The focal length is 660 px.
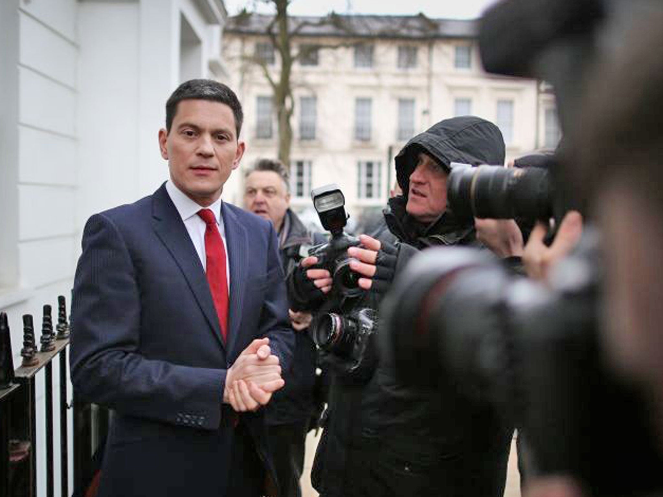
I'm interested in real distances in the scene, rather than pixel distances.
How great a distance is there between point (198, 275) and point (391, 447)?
3.08 feet

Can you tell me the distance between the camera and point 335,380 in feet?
8.65

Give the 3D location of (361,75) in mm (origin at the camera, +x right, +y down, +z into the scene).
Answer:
(1934, -11033, 41938)

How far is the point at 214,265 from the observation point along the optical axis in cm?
230

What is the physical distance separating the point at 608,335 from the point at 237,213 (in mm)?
2058

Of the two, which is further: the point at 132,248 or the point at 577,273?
the point at 132,248

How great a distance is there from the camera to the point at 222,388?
2102mm

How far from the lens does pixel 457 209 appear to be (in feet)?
4.91

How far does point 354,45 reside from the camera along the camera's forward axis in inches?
736

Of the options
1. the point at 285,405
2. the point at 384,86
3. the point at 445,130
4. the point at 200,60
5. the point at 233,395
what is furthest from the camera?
the point at 384,86

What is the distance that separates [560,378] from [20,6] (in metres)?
4.21

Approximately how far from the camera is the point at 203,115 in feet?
7.82

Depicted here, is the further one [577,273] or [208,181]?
[208,181]

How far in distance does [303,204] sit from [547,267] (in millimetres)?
39484

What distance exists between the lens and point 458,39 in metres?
43.5

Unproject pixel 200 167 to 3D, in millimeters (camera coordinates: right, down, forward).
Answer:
(-467, -289, 2334)

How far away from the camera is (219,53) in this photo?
9086 mm

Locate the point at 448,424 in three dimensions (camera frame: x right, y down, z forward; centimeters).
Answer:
(43, 64, 238)

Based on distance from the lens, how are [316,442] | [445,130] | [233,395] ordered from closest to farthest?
1. [233,395]
2. [445,130]
3. [316,442]

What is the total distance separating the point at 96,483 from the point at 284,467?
144 cm

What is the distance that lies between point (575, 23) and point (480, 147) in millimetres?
1851

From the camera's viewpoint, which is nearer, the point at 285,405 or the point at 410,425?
the point at 410,425

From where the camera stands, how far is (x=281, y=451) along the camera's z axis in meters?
3.60
